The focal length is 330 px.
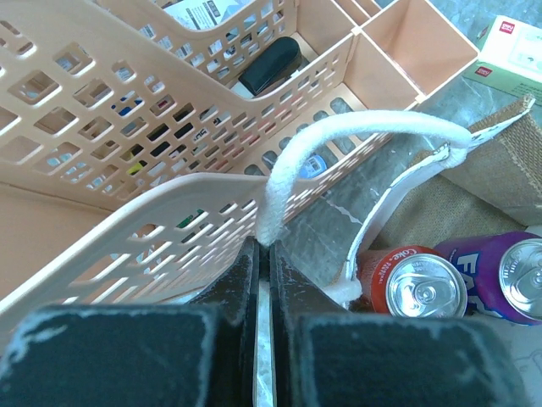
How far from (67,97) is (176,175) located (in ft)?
0.48

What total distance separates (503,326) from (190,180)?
1.026 ft

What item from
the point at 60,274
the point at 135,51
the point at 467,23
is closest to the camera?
the point at 60,274

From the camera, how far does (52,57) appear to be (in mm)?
123

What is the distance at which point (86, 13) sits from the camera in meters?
0.12

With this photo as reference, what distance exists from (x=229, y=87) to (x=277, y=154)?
0.09 metres

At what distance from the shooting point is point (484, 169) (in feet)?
0.82

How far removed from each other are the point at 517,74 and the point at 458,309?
0.830ft

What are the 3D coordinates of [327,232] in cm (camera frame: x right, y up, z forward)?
(5.9, -2.8, 34.3)

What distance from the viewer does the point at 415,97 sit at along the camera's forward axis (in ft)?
0.90

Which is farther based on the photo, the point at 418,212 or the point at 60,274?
the point at 418,212

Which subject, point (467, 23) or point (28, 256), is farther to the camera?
point (467, 23)

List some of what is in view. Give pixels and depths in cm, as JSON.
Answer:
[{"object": "red Coke can", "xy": [415, 287], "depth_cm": 22.1}, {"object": "purple can", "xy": [508, 275], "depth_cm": 21.9}]

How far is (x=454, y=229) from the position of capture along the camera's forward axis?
0.33 meters

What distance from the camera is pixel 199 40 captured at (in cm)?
28.3

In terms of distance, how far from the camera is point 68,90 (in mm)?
137

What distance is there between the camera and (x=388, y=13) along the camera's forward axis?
0.947 feet

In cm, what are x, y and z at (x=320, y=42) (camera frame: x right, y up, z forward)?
(5.3, 17.1, 34.6)
